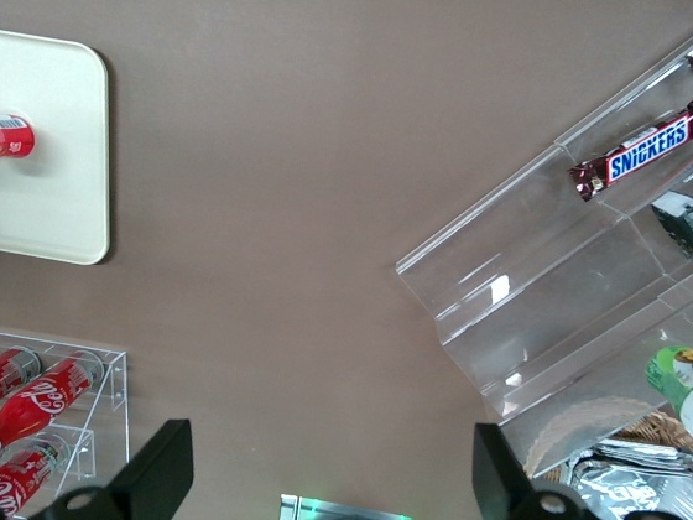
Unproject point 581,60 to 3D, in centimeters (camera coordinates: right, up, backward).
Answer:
(24.3, 20.8, -49.7)

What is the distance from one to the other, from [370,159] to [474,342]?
0.26 metres

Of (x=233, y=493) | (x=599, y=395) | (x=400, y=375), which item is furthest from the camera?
(x=233, y=493)

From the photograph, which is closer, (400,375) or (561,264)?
(561,264)

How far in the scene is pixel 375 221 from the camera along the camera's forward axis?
57.2 centimetres

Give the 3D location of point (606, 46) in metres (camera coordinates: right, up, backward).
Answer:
(0.267, 0.219, -0.491)

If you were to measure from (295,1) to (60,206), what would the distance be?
36.6cm

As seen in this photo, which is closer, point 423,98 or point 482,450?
point 482,450

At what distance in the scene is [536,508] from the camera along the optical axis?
9.4 cm

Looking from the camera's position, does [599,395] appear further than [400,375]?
No

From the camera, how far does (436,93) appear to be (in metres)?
0.52

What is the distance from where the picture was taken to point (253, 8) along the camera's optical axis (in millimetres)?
516

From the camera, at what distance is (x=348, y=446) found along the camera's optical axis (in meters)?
0.68

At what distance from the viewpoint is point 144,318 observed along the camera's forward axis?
649 mm

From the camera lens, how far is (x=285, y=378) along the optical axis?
652 millimetres

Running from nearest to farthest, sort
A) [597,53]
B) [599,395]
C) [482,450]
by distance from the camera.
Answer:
[482,450]
[597,53]
[599,395]

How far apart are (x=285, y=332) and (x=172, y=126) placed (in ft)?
0.91

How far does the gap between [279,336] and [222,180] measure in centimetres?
20.6

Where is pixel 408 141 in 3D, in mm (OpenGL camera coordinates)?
(69, 131, -540)

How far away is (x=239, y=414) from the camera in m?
0.68

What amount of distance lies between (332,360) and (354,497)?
0.727 ft

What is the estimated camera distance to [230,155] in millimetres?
568

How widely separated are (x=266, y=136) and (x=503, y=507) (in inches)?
19.87
